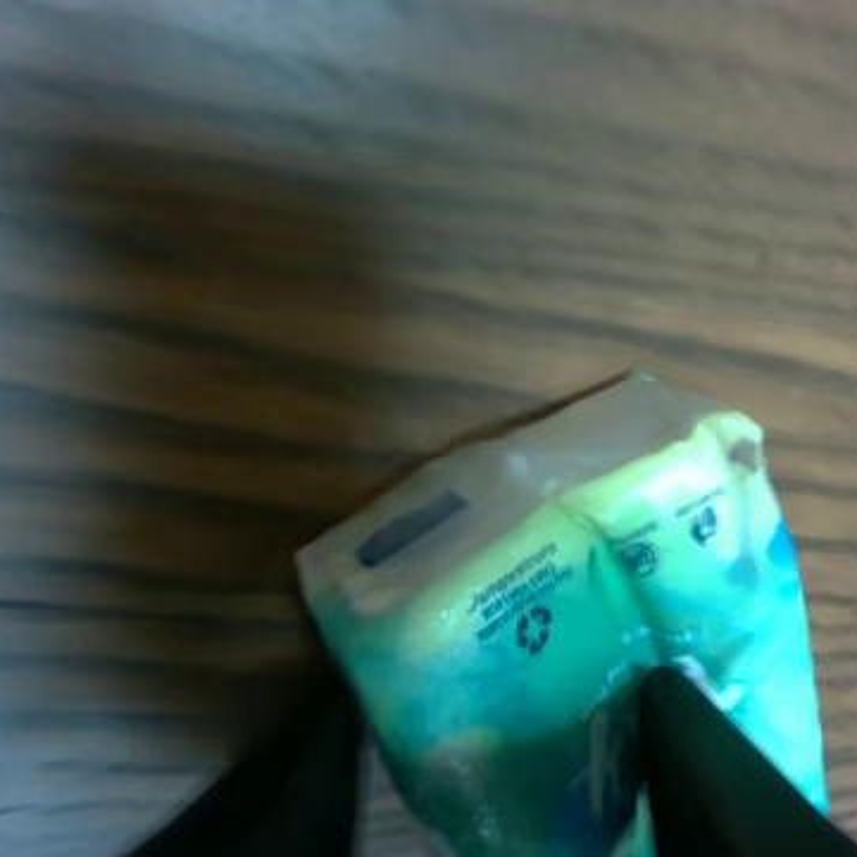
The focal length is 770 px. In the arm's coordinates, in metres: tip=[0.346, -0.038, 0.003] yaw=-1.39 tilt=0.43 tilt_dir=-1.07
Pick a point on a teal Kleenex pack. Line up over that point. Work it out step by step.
Teal Kleenex pack: pixel (570, 560)
Spot straight below the gripper: (517, 708)
Error right in the image: about 0.003 m
Error up in the image: about 0.023 m
Image right, in the arm's axes = (cos(yaw), sin(yaw)) = (cos(-1.39), sin(-1.39)) = (0.180, -0.984)
Image up, in the arm's axes = (-sin(yaw), cos(yaw)) = (0.984, 0.180)
Move = error right * image right + error up * image up = 0.003 * (0.180, -0.984) + 0.023 * (0.984, 0.180) = (0.023, 0.001) m
Target = tip + move = (0.346, -0.038) + (0.023, 0.001) = (0.369, -0.037) m
Length of the move = sqrt(0.023^2 + 0.001^2) = 0.023 m
Lined up already (within 0.02 m)? 0.023 >= 0.02, so no
